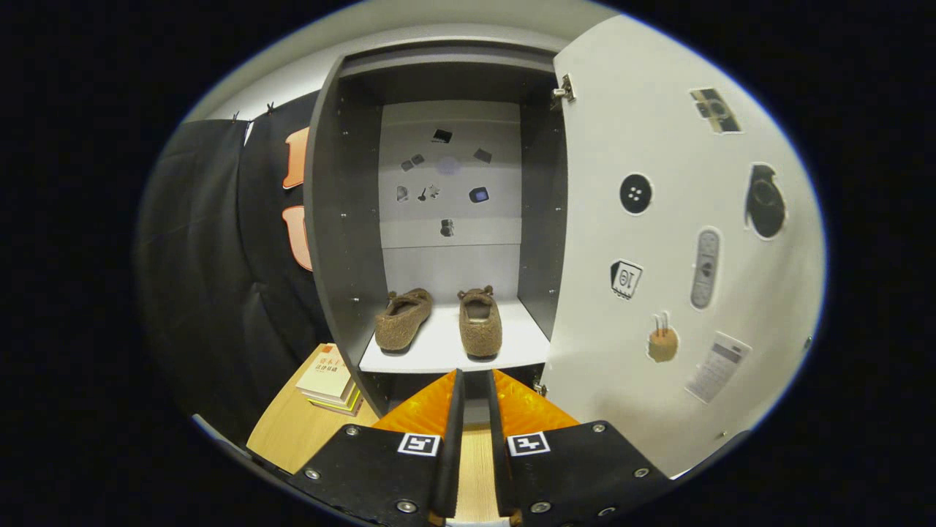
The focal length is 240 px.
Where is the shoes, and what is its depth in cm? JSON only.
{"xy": [479, 323], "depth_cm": 39.7}
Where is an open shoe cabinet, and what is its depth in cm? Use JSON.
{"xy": [343, 241], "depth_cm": 37.3}
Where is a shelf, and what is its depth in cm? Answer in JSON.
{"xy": [439, 352], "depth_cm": 42.6}
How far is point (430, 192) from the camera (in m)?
0.542
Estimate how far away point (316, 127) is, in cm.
22.9
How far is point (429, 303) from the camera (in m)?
0.541
